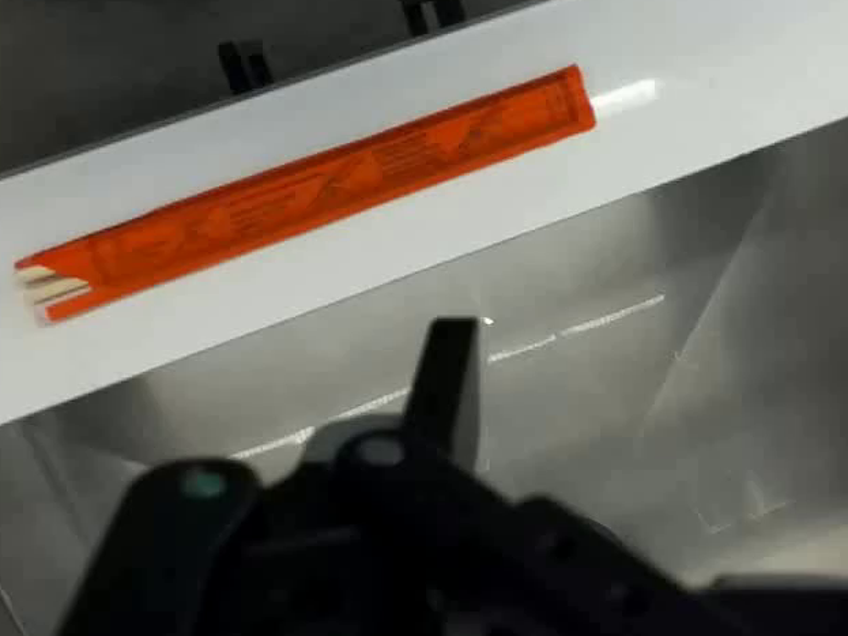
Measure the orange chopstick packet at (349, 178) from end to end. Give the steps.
Real size ≈ 22.2 cm
Edges: (25, 295), (587, 94)
Size in pixels = sqrt((587 - 25)^2 + (295 - 94)^2) = 597 px
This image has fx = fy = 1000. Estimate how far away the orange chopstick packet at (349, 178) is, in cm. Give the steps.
Distance = focal length * real size / size in pixels = 1000 * 22.2 / 597 = 37.2 cm
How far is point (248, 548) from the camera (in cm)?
10.3
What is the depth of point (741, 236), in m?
0.618
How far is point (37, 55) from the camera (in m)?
1.133
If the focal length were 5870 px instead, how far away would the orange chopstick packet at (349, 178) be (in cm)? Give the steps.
Distance = focal length * real size / size in pixels = 5870 * 22.2 / 597 = 218.3 cm
